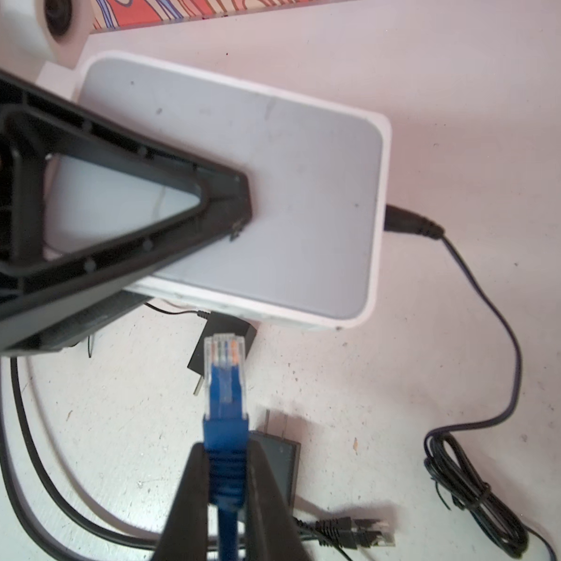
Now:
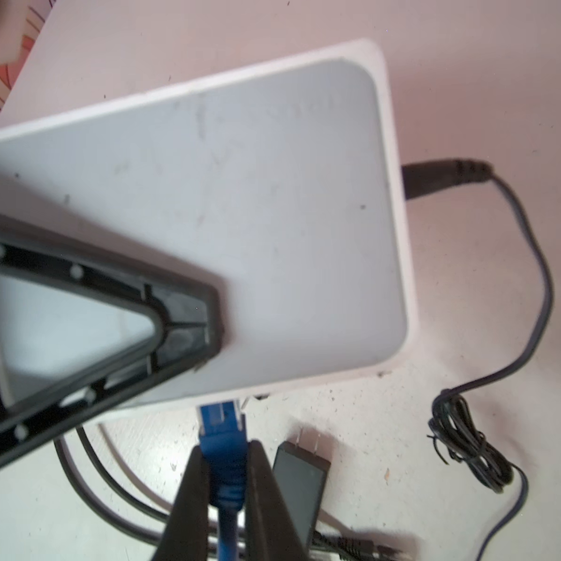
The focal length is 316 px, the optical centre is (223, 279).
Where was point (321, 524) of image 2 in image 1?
[298, 511]
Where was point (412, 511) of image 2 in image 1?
[383, 477]
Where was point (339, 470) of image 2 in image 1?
[310, 449]
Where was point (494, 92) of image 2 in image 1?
[397, 106]
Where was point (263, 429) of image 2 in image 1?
hidden
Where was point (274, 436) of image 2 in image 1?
hidden
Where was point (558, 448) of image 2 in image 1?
[499, 386]
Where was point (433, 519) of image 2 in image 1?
[404, 480]
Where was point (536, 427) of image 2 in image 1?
[477, 370]
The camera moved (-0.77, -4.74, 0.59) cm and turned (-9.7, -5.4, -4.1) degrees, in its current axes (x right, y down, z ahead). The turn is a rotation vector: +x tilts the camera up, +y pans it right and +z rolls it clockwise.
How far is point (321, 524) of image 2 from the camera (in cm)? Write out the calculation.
In image 1: (298, 511)
Lens distortion: small, but non-square pixels can throw off triangulation
Depth by eye ≈ 21.4 cm
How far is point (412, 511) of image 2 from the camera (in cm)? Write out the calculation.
In image 1: (383, 477)
Lens distortion: small, but non-square pixels can throw off triangulation
Depth by eye ≈ 19.6 cm
